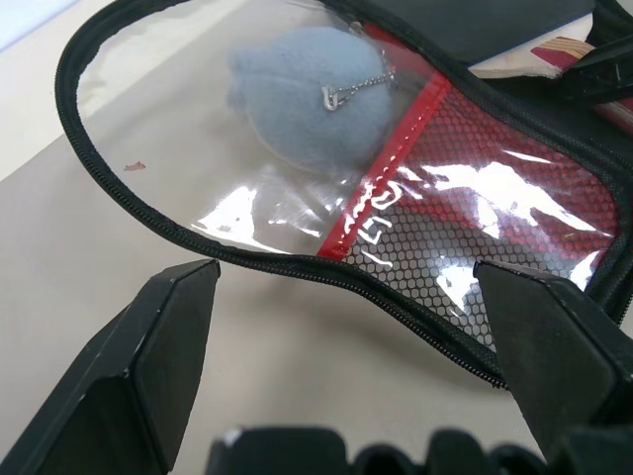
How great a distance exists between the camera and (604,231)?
0.16 meters

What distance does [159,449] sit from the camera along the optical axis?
0.07 m

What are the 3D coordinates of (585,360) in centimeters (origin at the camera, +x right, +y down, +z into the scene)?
(4.5, 2.0, 6.5)

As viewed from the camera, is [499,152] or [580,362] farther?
[499,152]

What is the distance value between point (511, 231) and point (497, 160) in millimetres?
35

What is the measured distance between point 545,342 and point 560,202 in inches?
4.62

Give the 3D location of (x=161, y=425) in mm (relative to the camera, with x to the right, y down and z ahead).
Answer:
(-27, 32, 67)

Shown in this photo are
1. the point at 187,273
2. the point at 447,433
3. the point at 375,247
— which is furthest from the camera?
the point at 375,247

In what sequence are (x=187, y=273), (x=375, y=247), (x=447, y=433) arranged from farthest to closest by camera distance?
(x=375, y=247)
(x=187, y=273)
(x=447, y=433)

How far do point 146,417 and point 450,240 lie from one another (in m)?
0.12

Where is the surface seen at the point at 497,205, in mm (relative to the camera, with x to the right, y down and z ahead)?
(75, -14, 162)

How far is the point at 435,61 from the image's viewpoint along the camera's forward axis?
184 millimetres

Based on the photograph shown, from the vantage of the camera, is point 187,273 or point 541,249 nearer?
point 187,273

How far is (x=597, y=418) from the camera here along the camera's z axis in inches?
2.40

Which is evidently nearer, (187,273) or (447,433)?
(447,433)

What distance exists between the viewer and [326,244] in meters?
0.15

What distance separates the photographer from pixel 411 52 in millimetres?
184

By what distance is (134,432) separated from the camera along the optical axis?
6.2 cm

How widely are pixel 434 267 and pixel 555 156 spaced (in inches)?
3.38

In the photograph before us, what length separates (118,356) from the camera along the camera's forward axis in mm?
61

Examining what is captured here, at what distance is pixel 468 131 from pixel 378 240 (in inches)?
2.80

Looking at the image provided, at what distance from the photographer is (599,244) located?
0.16 m
